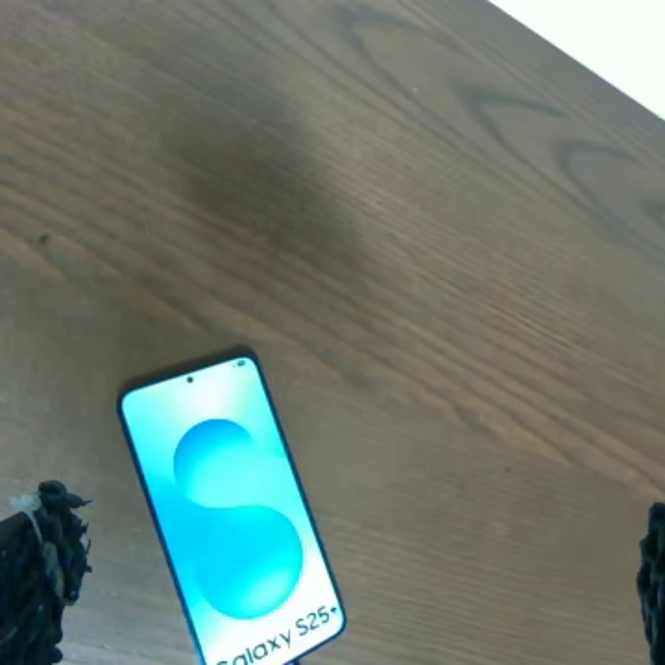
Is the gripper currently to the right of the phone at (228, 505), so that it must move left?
Yep
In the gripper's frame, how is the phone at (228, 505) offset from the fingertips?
7.0 cm to the left, 13.9 cm down and 16.3 cm forward
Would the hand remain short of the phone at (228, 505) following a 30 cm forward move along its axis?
Nope
